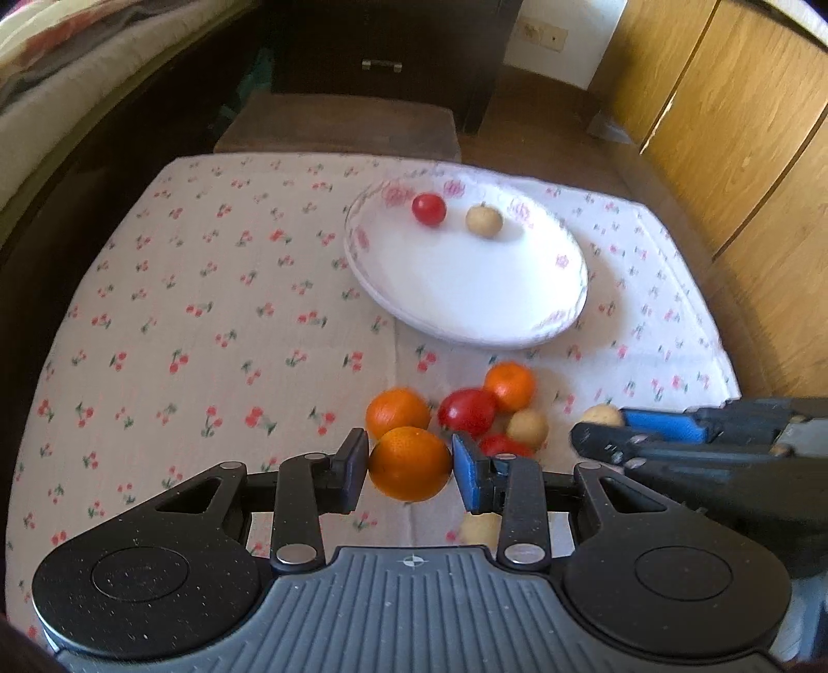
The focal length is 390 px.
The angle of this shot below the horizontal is 54°.
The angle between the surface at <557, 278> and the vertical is 44°.
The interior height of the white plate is 3.0 cm.
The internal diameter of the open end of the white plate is 17.8 cm.
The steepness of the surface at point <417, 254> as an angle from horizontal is 3°.
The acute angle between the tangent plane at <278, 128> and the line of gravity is 87°.
